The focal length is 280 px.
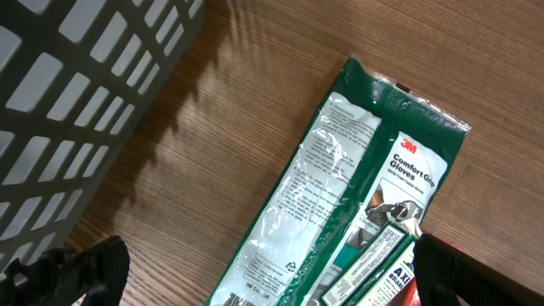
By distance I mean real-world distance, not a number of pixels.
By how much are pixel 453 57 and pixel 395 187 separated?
150 millimetres

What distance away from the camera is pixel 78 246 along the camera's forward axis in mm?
250

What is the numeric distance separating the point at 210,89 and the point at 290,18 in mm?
108

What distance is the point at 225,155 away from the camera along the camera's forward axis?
0.260m

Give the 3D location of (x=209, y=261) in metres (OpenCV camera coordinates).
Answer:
(-0.057, 0.098, 0.250)

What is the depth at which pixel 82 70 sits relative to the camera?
0.461 ft

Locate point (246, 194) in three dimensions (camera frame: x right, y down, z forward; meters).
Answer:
(-0.024, 0.038, 0.257)

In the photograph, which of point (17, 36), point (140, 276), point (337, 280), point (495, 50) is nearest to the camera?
point (17, 36)

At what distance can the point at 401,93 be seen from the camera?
0.874 ft

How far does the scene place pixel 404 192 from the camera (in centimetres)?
24.4

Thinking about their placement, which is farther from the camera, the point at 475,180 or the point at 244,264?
the point at 475,180

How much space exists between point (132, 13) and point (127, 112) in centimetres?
8.1

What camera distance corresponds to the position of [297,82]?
0.269 m

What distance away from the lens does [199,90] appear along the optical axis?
0.266m

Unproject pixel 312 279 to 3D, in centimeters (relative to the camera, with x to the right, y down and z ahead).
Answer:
(3.3, 10.3, 22.6)

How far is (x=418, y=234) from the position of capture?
0.788 ft

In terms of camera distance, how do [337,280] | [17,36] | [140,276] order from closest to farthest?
[17,36]
[337,280]
[140,276]

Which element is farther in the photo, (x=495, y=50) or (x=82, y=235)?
(x=495, y=50)

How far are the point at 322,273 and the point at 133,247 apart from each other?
0.560 feet

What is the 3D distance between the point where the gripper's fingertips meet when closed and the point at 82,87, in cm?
13.3

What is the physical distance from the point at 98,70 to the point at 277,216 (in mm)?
165

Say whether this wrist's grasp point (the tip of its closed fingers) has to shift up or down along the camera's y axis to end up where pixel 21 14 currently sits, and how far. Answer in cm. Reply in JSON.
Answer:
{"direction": "up", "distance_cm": 8.5}

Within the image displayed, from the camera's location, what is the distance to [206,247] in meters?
0.251

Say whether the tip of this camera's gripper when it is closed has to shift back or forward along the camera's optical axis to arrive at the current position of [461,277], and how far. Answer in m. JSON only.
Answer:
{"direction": "back", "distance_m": 0.027}

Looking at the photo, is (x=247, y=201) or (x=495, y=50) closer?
(x=247, y=201)

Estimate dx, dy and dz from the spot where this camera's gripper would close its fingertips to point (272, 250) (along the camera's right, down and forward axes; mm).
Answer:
(1, 48, 138)

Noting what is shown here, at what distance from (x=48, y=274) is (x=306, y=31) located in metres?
0.273
